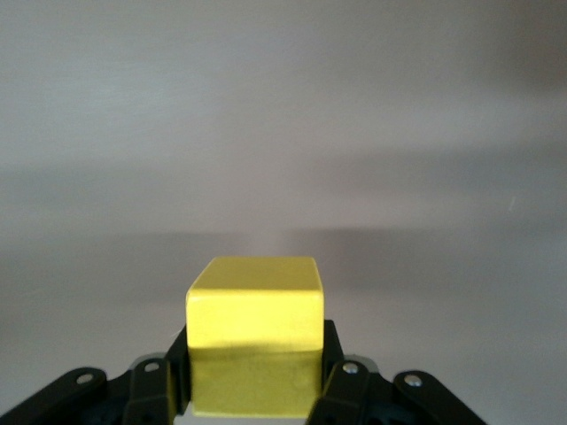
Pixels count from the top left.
Prompt: From where this photo was taken, how far away is the spot at pixel column 107, row 76 in centimeters? Leave out the unit.
Response: 23.8

Prompt: camera to the spot at pixel column 247, row 104 distance pls
(Unit: centimeters) Leave out the unit.
Response: 23.9

Prompt: Estimate the distance from the camera to the spot at pixel column 381, row 162. (Unit: centimeters) Leave out the unit.
Response: 24.5

